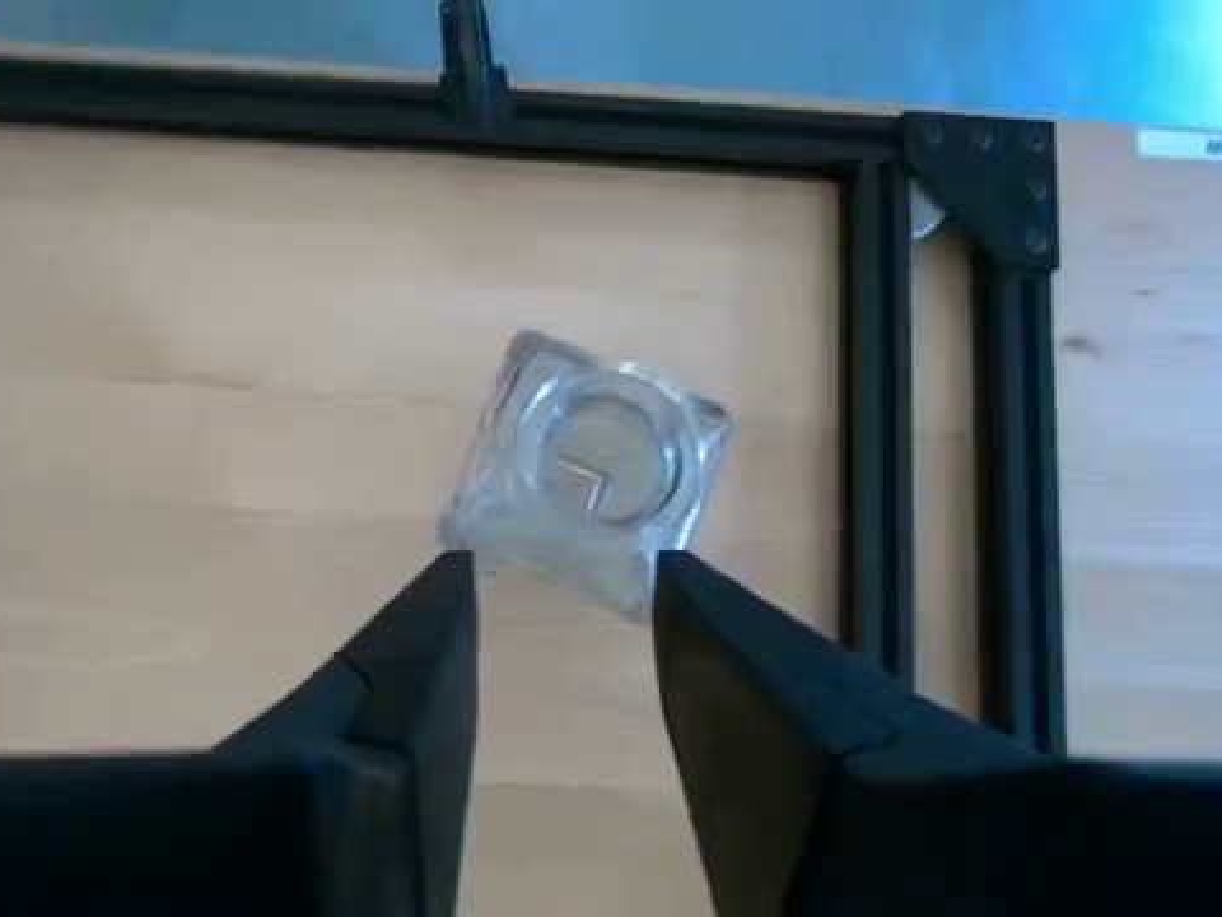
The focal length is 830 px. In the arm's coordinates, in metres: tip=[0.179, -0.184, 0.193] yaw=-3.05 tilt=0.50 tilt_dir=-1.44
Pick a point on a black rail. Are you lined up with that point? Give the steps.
Black rail: pixel (879, 406)
Spot straight below the gripper: (534, 583)
Error right in the image ~ 0.131 m
Error up in the image ~ 0.066 m
Image right, in the arm's axes = (cos(yaw), sin(yaw)) = (cos(-3.05), sin(-3.05)) = (-0.996, -0.091)
Image up, in the arm's axes = (-sin(yaw), cos(yaw)) = (0.091, -0.996)
Move = error right * image right + error up * image up = 0.131 * (-0.996, -0.091) + 0.066 * (0.091, -0.996) = (-0.124, -0.078) m
New position = tip + move = (0.179, -0.184) + (-0.124, -0.078) = (0.055, -0.262) m
Length of the move = sqrt((-0.124)**2 + (-0.078)**2) = 0.146 m
Lined up (within 0.02 m)? 0.146 >= 0.02, so no
